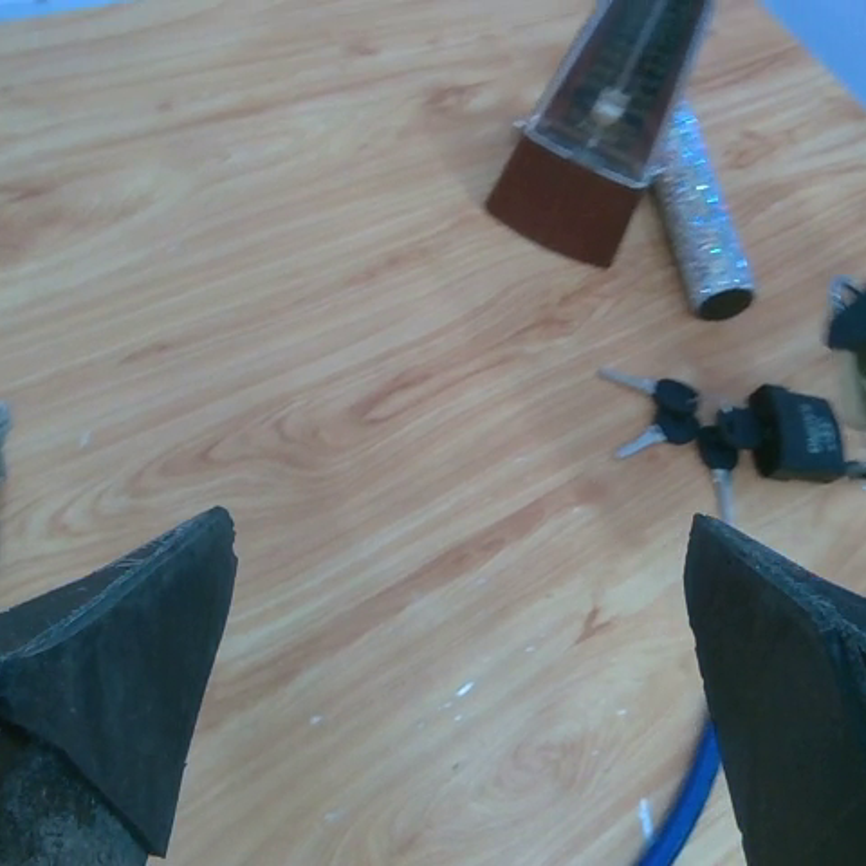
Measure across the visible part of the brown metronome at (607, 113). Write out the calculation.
Real size ≈ 6.9 cm
Opposite edges: (549, 86), (658, 138)
Apparent size = √((658 − 549)² + (138 − 86)²) = 121 px
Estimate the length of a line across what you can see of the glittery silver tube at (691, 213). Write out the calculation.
Real size ≈ 4.0 cm
Opposite edges: (664, 222), (725, 203)
Apparent size = √((725 − 664)² + (222 − 203)²) = 64 px
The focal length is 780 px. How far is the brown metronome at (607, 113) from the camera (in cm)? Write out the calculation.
Depth = focal length × real size ÷ apparent size = 780 × 6.9 ÷ 121 = 44.5 cm
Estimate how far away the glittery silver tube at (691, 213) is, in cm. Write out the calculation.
Depth = focal length × real size ÷ apparent size = 780 × 4.0 ÷ 64 = 48.8 cm
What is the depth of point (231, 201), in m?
0.47
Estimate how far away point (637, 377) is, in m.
0.48
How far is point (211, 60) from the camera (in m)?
0.51
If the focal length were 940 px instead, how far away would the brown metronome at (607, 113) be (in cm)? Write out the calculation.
Depth = focal length × real size ÷ apparent size = 940 × 6.9 ÷ 121 = 53.6 cm
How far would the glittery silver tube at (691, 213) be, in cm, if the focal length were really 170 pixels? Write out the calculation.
Depth = focal length × real size ÷ apparent size = 170 × 4.0 ÷ 64 = 10.6 cm
